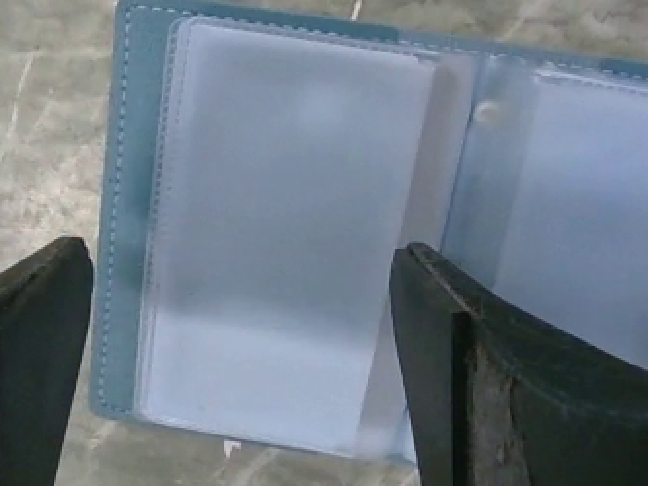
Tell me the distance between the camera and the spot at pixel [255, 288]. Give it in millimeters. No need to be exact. around 181 mm
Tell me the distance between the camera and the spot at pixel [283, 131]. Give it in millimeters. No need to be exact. around 167 mm
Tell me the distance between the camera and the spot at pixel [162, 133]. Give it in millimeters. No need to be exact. around 168 mm
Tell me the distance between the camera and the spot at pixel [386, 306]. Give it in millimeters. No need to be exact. around 180 mm
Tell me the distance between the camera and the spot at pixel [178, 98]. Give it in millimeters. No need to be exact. around 165 mm
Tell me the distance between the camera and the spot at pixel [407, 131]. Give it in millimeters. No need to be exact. around 166 mm
